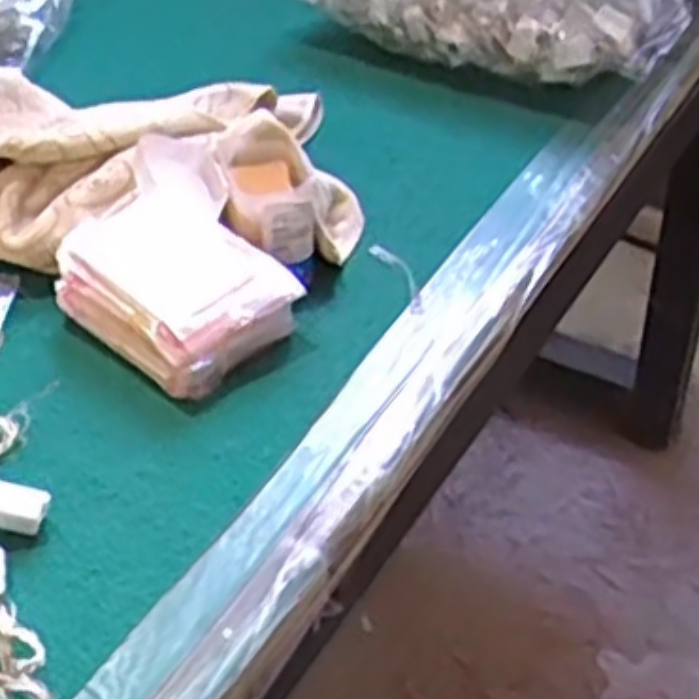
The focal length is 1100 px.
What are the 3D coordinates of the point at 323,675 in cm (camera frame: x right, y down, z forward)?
(-2.7, 32.9, 112.5)

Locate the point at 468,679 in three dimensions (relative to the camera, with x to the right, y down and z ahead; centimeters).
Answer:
(11.8, 32.7, 110.9)

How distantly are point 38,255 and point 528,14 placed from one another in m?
0.380

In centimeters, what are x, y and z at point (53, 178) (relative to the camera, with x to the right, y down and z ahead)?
(-17.6, -10.2, 65.0)

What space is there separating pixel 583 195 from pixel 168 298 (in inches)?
11.29

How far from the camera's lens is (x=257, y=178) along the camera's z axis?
24.47 inches

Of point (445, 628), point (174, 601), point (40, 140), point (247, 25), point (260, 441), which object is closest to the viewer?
point (174, 601)

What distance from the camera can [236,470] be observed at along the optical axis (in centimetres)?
53.2

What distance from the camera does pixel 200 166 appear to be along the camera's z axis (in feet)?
2.067

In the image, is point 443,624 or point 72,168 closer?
point 72,168

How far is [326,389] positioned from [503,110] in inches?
12.32

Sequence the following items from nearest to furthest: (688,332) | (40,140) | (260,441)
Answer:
(260,441) → (40,140) → (688,332)

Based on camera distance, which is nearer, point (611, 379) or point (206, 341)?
point (206, 341)

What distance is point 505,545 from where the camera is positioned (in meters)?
1.238

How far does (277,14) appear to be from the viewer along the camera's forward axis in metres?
0.953

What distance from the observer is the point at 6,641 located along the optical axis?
0.448 m

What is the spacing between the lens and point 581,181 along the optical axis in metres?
0.708

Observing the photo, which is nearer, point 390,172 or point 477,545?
point 390,172

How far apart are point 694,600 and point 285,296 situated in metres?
0.776

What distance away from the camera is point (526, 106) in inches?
30.91

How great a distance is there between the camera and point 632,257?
1684mm

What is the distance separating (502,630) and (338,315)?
0.624m

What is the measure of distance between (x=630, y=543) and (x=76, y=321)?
79.7cm
